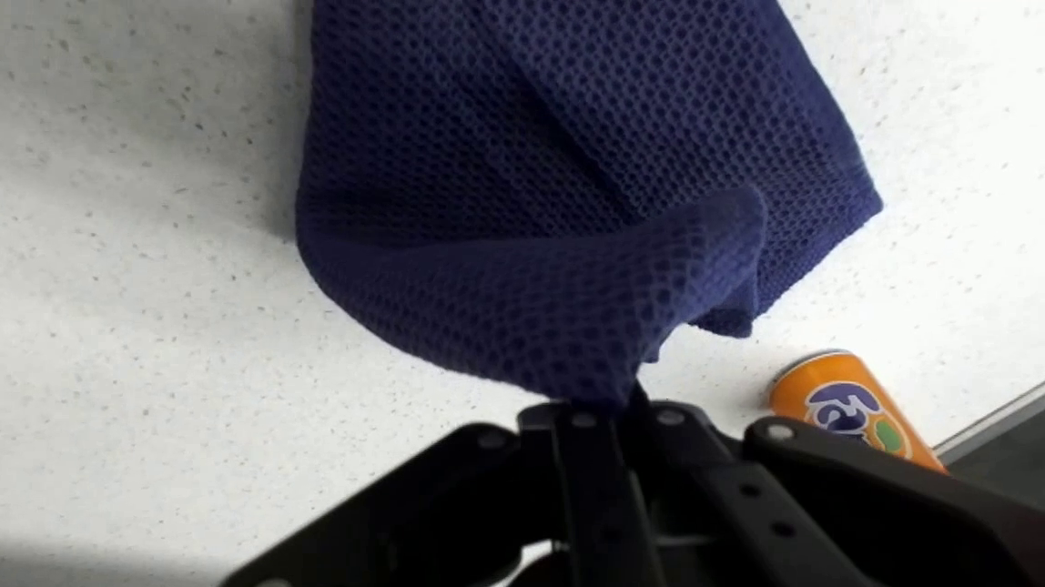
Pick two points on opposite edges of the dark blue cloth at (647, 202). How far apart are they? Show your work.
True size ~ 24.4 cm
Opposite edges: (297, 202), (879, 202)
Size in pixels = 879 - 297 = 582 px
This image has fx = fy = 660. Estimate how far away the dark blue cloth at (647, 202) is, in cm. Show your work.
Depth = focal length * true size / size in pixels = 660 * 24.4 / 582 = 27.7 cm
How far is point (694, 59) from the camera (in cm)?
22.7
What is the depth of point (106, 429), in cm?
33.7
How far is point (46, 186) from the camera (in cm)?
23.9
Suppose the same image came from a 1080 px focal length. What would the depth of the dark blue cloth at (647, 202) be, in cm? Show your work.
Depth = focal length * true size / size in pixels = 1080 * 24.4 / 582 = 45.3 cm
